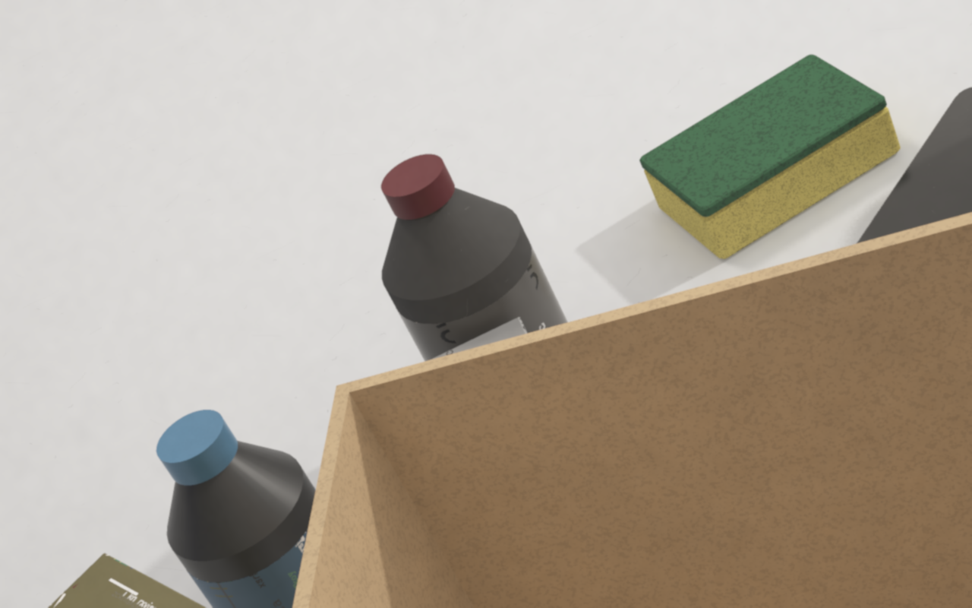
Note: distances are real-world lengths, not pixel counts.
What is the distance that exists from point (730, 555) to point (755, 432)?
54 mm

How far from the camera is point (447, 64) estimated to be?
1.19 m

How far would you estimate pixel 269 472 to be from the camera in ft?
2.45

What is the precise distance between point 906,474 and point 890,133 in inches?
15.10

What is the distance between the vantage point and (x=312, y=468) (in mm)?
914

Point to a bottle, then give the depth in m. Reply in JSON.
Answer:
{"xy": [235, 513], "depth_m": 0.735}

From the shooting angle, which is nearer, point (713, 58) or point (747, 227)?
point (747, 227)

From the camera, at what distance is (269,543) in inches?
29.03

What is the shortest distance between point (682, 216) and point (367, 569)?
1.430 feet

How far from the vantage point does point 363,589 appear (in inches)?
20.88

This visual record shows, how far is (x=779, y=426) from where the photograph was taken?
21.96 inches

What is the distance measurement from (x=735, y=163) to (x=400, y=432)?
39.1 cm

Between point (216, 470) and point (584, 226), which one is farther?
point (584, 226)

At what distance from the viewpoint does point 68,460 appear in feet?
3.30

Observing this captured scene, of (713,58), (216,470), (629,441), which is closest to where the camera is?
(629,441)

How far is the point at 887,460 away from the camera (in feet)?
1.85

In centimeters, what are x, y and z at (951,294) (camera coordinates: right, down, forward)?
(13.3, -0.3, 52.3)

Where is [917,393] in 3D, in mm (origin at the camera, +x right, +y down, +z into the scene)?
(128, 27, 546)
